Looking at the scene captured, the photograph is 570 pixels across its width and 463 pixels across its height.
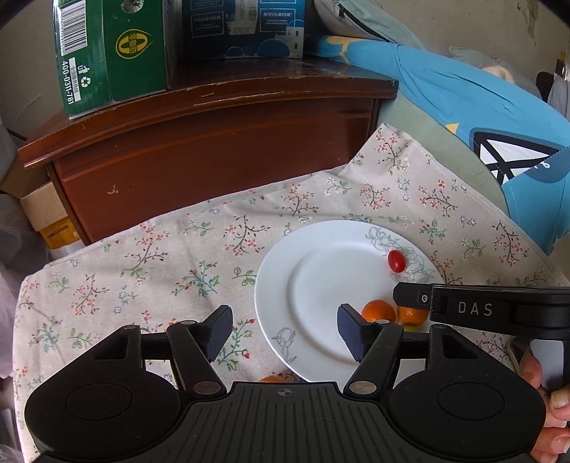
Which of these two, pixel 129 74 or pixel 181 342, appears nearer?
pixel 181 342

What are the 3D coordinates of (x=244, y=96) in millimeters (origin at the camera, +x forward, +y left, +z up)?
(247, 43, 158)

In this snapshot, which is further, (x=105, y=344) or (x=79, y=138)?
(x=79, y=138)

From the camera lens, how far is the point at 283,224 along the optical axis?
318mm

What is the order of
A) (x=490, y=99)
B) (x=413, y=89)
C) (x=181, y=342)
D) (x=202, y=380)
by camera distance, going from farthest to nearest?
1. (x=413, y=89)
2. (x=490, y=99)
3. (x=181, y=342)
4. (x=202, y=380)

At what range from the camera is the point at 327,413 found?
51 mm

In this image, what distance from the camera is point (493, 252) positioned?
25.6cm

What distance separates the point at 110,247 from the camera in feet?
0.930

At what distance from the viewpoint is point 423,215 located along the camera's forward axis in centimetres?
34.3

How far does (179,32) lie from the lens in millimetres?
339

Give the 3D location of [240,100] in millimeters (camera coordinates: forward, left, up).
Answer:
(248, 48, 153)

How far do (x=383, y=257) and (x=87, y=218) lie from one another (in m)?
0.366

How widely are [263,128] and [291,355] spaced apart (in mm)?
254

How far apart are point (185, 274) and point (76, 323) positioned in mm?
144

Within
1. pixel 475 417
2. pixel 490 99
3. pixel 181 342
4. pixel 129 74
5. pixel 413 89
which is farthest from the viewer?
pixel 413 89

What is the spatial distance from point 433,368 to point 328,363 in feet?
0.506

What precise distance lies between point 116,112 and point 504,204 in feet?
1.390

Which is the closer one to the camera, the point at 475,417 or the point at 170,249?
the point at 475,417

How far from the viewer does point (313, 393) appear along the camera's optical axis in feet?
0.192

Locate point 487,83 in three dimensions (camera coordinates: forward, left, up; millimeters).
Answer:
(194, -230, 186)

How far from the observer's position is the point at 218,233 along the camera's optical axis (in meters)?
0.305

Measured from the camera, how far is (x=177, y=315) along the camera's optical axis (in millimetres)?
236

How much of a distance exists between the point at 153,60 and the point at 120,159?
11.6 cm
